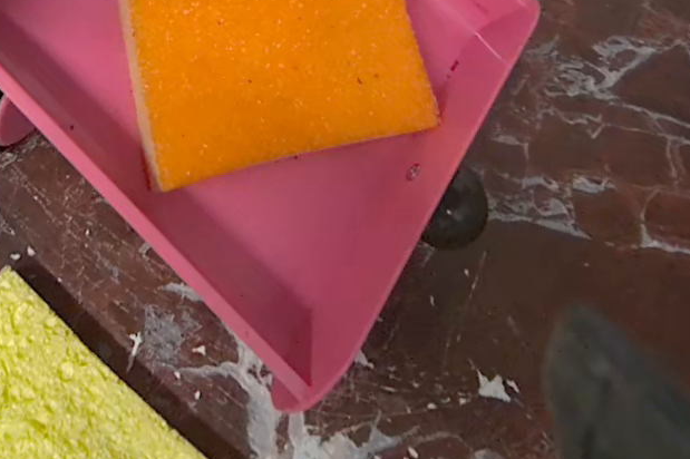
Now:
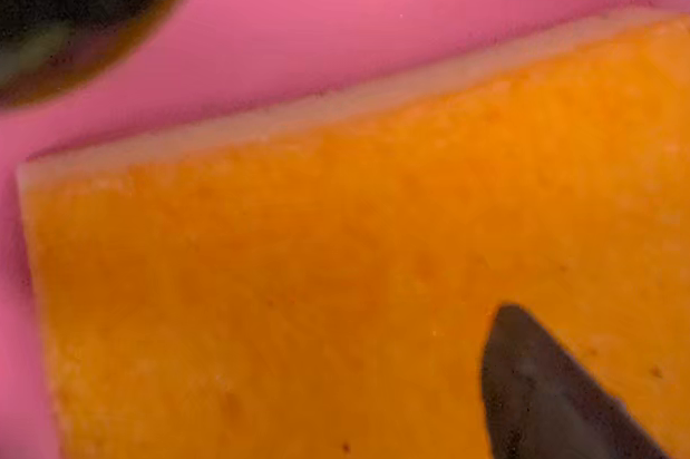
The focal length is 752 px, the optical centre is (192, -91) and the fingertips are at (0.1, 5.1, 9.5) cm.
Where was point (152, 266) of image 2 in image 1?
[174, 10]
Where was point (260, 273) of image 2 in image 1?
[214, 16]
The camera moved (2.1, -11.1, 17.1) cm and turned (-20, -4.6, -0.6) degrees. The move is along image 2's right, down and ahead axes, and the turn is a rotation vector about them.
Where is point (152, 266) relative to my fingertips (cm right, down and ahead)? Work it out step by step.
Same point in image 1: (174, 10)
Lens distortion: small
Corrected for the turn = (174, 10) rotated by (20, 4.6, 0.6) degrees = (236, -256)
Shift in y = -256 − 266 = -522 px
Pixels from centre = -256 − (-91) = -165 px
Depth = (focal length × move down − pixels from centre × move ahead) / shift = (752 × (-11.1) − (-165) × 17.1) / (-522) = (-8347.2 − (-2821.5)) / (-522) = -5525.7 / (-522) = 10.6 cm
Right of the camera ≈ -0.6 cm
Down from the camera ≈ 4.7 cm
Offset = (right, down, depth) − fingertips = (-0.6, 4.7, 10.6) − (0.1, 5.1, 9.5) = (-0.7, -0.4, 1.1) cm
Between the fingers? maybe
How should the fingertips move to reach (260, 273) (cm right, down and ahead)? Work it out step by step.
Same point in image 1: (214, 16)
Lens distortion: small
Corrected for the turn = (214, 16) rotated by (20, 4.6, 0.6) degrees = (276, -249)
Shift in y = -249 − 273 = -522 px
Pixels from centre = -249 − (-91) = -158 px
Depth = (focal length × move down − pixels from centre × move ahead) / shift = (752 × (-11.1) − (-158) × 17.1) / (-522) = (-8347.2 − (-2701.8)) / (-522) = -5645.4 / (-522) = 10.8 cm
Right of the camera ≈ 1.0 cm
Down from the camera ≈ 4.9 cm
Offset = (right, down, depth) − fingertips = (1.0, 4.9, 10.8) − (0.1, 5.1, 9.5) = (0.9, -0.2, 1.3) cm
Between the fingers? maybe
